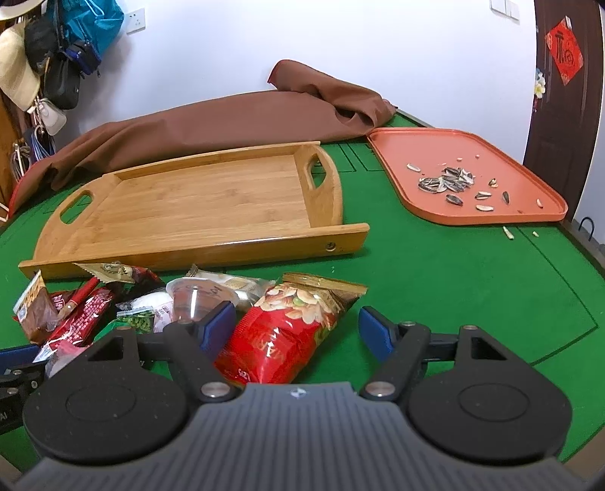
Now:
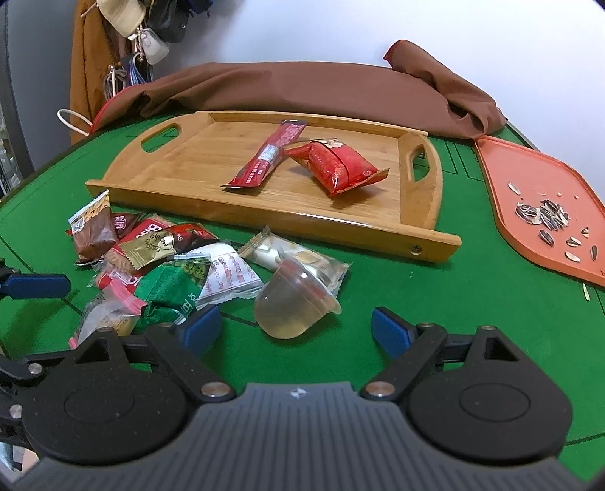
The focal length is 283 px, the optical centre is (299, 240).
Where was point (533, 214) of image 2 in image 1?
[436, 184]
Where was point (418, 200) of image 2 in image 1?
[322, 204]
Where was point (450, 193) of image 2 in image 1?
[353, 190]
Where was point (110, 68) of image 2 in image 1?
[15, 146]
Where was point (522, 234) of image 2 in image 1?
[430, 204]
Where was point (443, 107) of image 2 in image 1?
[331, 113]
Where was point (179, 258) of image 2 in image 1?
[125, 314]
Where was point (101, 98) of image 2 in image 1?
[11, 178]
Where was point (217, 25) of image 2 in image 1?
[108, 82]
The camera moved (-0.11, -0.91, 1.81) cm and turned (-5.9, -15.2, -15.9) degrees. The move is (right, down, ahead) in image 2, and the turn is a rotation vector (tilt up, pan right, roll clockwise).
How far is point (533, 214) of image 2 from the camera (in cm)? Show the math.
Match in image 1: (436, 184)
Lens distortion: too large to triangulate
Depth ≈ 24.0 cm
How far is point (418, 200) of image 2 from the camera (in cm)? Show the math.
Match in image 1: (322, 204)
Lens distortion: too large to triangulate
Depth ≈ 21.9 cm
